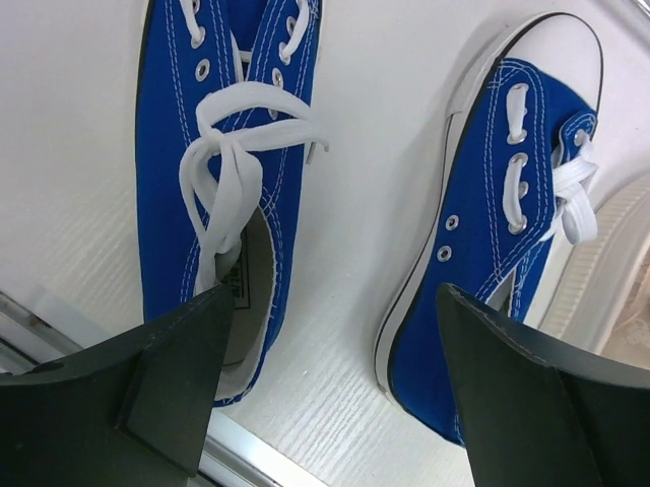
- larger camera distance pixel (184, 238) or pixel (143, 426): pixel (184, 238)
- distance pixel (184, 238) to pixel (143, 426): 8.7 centimetres
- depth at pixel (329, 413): 22.5 centimetres
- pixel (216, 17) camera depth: 16.7 centimetres
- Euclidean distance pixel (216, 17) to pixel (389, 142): 11.7 centimetres
